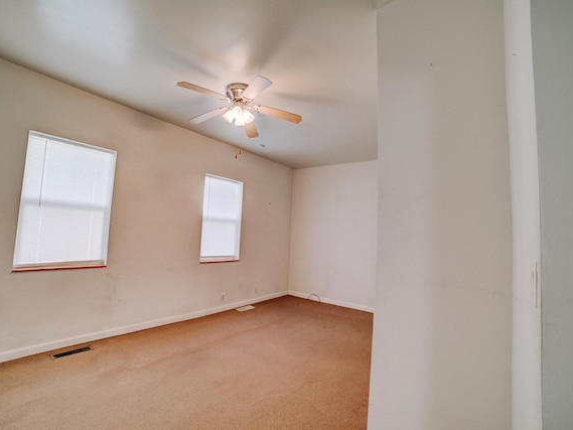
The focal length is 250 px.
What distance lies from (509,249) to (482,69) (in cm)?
76

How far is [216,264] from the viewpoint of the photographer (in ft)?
13.3

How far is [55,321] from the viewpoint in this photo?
2.54m

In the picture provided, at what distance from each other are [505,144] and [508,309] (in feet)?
2.10

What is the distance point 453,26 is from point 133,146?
332 cm

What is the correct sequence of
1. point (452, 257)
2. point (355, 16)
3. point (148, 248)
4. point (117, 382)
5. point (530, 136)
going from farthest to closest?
point (148, 248), point (117, 382), point (355, 16), point (452, 257), point (530, 136)

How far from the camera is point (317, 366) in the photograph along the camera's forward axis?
2.49 meters

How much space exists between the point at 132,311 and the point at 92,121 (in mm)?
2258

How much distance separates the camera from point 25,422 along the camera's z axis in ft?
5.30

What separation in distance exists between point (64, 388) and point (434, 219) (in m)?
2.88

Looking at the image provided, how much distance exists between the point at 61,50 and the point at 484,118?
9.94 feet

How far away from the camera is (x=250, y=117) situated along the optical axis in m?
2.45

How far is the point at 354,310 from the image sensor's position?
4571 mm

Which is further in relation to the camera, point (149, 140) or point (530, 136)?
point (149, 140)

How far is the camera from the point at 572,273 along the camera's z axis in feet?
2.06

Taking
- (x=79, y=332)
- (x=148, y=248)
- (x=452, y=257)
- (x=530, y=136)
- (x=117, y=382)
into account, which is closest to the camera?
(x=530, y=136)

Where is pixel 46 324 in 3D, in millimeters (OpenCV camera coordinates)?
(-2363, 1083, 2486)

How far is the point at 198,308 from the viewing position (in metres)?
3.77

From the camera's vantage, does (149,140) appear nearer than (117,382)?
No

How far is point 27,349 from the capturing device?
238 centimetres

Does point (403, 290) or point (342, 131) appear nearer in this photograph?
point (403, 290)

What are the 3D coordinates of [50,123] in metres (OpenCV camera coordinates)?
(-2.36, -0.92, 2.52)

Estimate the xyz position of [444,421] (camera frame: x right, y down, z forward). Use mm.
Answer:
(660, 860, 1045)
